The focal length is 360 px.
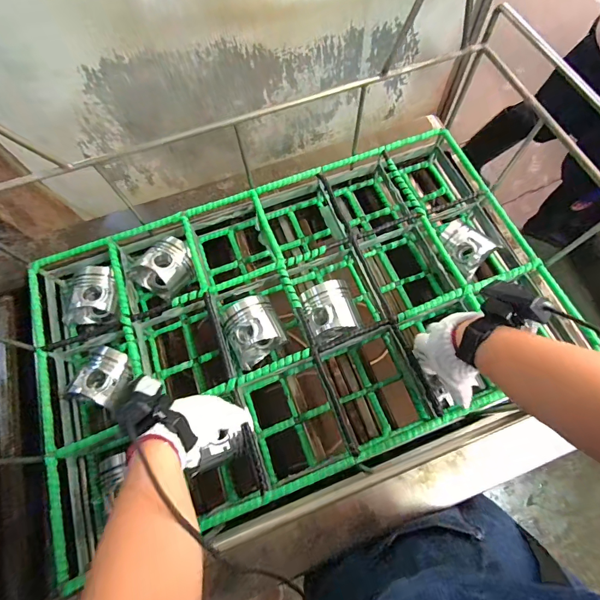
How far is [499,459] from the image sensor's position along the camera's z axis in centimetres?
53.0

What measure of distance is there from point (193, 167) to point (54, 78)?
460 mm

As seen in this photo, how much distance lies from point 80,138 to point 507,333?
3.929 ft

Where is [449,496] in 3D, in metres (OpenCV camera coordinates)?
(0.213, 0.278, 0.531)

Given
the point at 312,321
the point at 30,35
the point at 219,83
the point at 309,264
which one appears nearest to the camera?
the point at 312,321

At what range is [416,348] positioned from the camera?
0.542m

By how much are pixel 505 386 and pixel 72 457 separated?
0.594m

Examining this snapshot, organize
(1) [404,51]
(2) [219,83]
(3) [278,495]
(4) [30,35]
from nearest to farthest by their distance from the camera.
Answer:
1. (3) [278,495]
2. (4) [30,35]
3. (2) [219,83]
4. (1) [404,51]

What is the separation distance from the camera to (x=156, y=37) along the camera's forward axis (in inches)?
34.23

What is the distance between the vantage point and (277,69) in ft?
3.456

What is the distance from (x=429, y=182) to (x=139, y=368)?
2.322 ft

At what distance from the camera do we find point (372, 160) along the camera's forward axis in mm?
696

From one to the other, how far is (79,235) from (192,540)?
2.155 feet

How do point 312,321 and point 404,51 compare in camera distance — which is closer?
point 312,321

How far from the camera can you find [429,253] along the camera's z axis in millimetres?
646

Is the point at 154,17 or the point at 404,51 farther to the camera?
the point at 404,51

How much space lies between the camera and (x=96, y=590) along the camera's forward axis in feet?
0.856

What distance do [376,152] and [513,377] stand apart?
1.579 feet

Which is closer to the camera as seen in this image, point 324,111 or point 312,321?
point 312,321

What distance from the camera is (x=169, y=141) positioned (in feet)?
3.773

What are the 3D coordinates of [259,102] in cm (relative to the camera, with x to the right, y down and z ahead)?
(-12.9, -63.6, 112.8)

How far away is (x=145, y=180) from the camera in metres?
1.244

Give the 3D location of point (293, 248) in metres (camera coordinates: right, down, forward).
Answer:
(-0.013, -0.104, 0.715)
